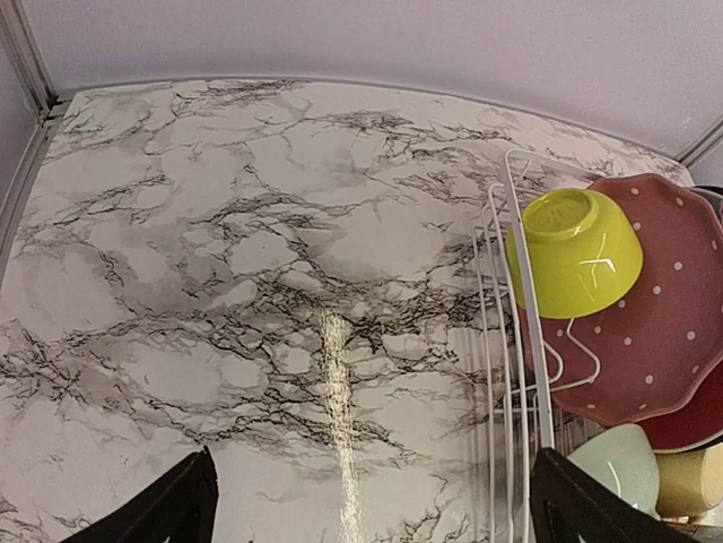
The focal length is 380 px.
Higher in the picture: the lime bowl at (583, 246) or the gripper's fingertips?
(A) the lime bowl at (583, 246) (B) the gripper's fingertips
A
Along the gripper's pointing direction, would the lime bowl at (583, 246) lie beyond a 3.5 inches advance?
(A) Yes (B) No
A
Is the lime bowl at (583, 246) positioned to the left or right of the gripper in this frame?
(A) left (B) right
B
